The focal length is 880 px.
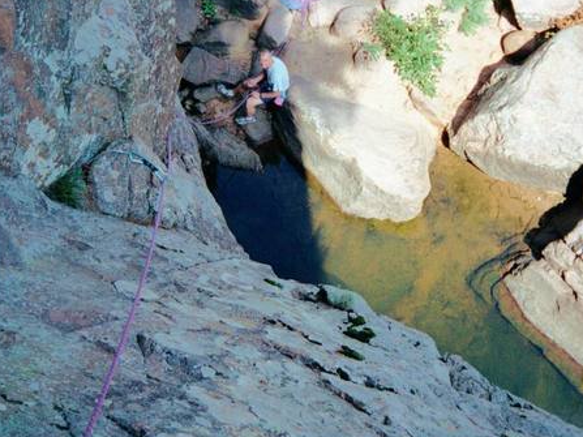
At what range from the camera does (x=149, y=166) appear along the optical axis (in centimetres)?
753

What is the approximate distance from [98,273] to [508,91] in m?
8.31

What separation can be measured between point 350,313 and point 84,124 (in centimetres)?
270

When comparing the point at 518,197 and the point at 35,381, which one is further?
the point at 518,197

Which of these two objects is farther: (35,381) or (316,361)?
(316,361)

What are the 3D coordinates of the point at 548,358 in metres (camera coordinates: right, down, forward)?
(3.20, 1.74, 10.97)

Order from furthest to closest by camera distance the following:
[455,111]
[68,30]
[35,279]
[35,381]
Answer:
[455,111], [68,30], [35,279], [35,381]

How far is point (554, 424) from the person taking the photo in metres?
7.29

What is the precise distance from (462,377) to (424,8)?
299 inches

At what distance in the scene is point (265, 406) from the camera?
4.87 m

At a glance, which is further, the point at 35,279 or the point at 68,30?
the point at 68,30

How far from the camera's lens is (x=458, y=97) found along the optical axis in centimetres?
1339

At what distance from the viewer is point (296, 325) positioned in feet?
20.8

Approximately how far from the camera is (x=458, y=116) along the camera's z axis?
13.2 metres

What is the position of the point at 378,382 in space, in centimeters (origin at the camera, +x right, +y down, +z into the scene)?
(60, 112, 601)

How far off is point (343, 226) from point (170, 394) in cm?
740

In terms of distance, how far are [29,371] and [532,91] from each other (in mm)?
9593

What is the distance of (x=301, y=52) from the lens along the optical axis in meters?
13.1

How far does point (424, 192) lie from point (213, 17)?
4245 mm

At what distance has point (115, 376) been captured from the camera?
14.8 ft

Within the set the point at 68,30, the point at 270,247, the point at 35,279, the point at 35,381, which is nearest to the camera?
the point at 35,381

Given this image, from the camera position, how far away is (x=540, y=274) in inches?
452

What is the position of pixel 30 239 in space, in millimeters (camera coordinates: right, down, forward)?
(-1685, 133, 5699)
